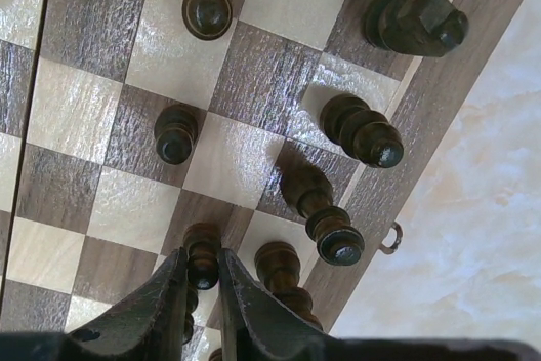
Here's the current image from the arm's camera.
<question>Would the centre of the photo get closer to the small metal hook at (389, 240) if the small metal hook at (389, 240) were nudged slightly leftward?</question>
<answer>Yes.</answer>
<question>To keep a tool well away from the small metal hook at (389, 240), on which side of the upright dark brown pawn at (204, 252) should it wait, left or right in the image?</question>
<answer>Left.</answer>
